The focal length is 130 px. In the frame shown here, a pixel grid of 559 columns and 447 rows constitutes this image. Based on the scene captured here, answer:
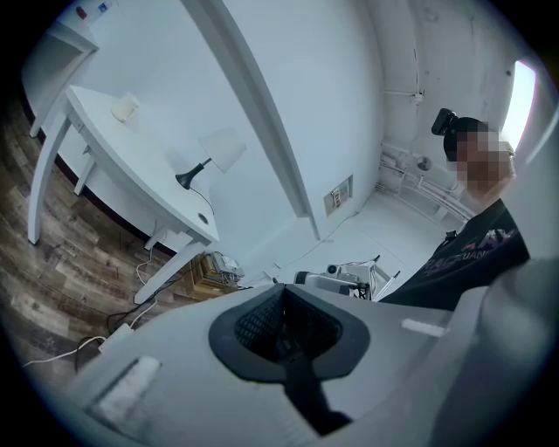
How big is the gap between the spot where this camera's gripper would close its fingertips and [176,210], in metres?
0.462

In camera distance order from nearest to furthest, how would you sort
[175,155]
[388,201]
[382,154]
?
[175,155]
[382,154]
[388,201]

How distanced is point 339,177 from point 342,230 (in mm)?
998

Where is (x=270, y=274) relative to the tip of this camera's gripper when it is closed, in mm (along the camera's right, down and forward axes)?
(-160, 778, 1817)

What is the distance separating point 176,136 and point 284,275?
202.7cm

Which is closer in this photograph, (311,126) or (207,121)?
(207,121)

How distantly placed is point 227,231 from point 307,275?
4.034 ft

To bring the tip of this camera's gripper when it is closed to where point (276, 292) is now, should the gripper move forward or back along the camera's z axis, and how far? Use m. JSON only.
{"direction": "back", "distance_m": 0.019}

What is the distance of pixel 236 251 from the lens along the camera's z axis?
1.448 m

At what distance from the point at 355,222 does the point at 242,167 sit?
1991 millimetres

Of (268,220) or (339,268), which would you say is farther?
(268,220)

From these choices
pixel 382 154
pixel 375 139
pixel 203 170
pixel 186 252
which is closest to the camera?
pixel 186 252

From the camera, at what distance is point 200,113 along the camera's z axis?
62.1cm

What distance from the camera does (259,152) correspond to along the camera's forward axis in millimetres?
976

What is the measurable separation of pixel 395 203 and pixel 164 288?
10.896 ft

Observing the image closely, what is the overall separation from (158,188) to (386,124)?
8.029 ft

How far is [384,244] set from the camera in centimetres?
170.9

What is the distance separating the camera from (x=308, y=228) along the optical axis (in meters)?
1.837

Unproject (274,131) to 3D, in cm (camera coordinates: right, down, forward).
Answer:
(-4.4, -70.1, 92.9)

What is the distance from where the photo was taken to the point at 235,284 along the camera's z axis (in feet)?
4.177

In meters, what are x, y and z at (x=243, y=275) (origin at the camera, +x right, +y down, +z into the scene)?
(-0.411, 0.616, 1.378)

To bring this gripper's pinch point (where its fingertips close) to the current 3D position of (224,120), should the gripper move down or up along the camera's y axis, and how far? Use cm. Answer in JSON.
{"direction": "up", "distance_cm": 71.8}

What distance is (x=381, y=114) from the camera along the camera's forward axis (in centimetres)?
119.5

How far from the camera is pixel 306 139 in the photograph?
0.954m

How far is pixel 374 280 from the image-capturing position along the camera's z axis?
0.681ft

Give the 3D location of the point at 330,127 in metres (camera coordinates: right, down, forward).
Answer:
(0.447, -0.830, 0.994)

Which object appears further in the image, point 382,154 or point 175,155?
point 382,154
